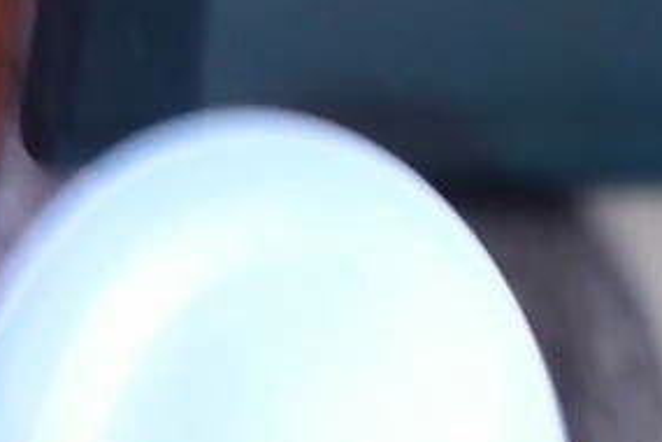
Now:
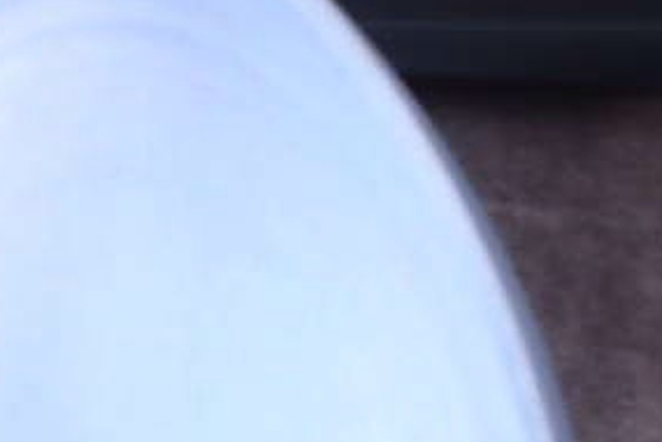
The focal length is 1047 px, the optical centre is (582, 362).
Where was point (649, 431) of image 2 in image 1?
out of view
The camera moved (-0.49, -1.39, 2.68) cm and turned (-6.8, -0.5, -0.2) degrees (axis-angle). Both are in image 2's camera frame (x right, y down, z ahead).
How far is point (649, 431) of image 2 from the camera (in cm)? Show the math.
In image 1: out of view, so can't triangulate
Estimated depth ≈ 19.5 cm
